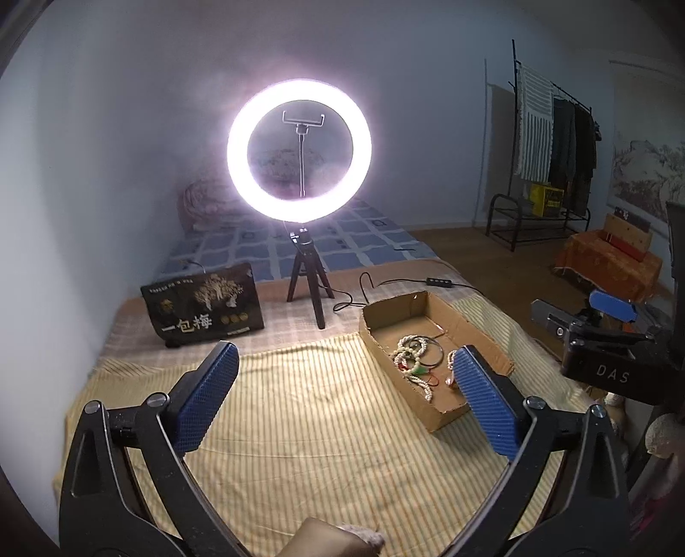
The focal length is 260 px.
Measured from the camera, the closer of the spot at pixel (495,86) and the tripod located at (307,260) is the tripod located at (307,260).
Looking through the camera, the black printed bag located at (204,306) is about four hundred sixty millimetres away.
The depth of the spot at pixel (328,132) is four hundred twelve millimetres.
Comparing the spot at pixel (283,337) with the spot at pixel (388,388), the object at greater depth is the spot at pixel (283,337).
In camera coordinates, the spot at pixel (475,194) has a depth of two thousand twenty-nine millimetres.
The camera is separated from the spot at pixel (385,295) by six hundred thirty-four millimetres.
The spot at pixel (383,57) is at a depth of one thousand three hundred forty-nine millimetres.
